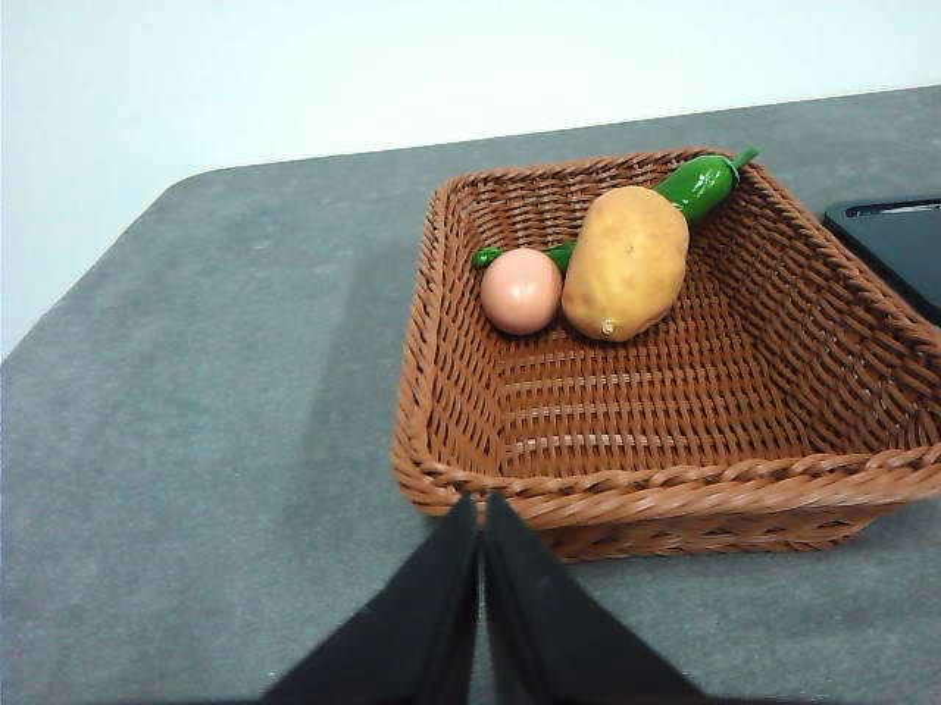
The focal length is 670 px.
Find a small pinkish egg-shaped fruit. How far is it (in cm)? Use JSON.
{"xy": [522, 291], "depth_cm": 33.6}
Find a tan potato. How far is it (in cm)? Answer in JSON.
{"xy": [625, 265], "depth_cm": 31.0}
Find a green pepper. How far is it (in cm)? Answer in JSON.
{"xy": [694, 182], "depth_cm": 38.6}
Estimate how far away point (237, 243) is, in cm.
53.7
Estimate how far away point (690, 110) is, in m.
0.70
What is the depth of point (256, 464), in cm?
31.2
